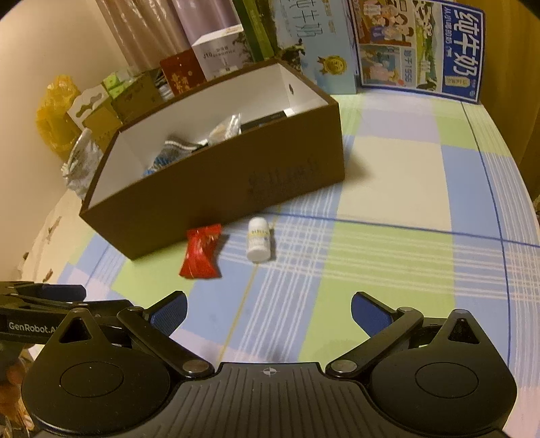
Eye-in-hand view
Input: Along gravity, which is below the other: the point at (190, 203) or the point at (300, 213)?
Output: the point at (300, 213)
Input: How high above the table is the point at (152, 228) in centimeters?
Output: 4.4 cm
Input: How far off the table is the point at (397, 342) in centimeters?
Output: 16.2 cm
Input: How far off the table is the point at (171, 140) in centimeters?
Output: 4.1 cm
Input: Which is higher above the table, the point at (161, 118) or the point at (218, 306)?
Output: the point at (161, 118)
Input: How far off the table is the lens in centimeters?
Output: 24.5 cm
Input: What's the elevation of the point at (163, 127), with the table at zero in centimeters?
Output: 7.1 cm
